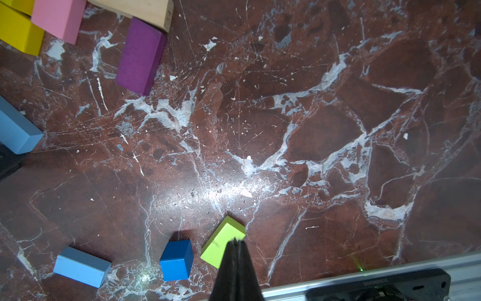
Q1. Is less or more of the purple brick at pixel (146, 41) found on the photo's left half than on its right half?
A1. more

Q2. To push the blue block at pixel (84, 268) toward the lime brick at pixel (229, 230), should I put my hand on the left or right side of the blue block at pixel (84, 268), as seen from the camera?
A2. left

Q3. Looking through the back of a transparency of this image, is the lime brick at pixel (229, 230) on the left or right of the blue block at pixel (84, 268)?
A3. left

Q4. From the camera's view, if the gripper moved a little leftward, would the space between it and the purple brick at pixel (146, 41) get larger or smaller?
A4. smaller

